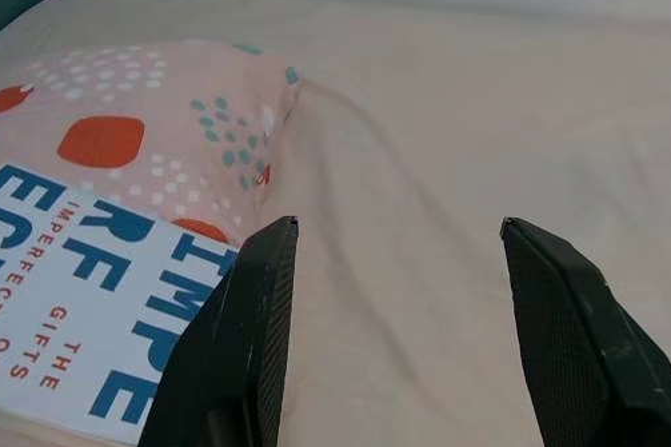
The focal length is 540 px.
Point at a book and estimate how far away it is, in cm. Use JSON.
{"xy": [63, 294], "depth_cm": 28.9}
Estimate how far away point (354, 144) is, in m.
0.62
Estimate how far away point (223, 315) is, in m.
0.08
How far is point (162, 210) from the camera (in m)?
0.37
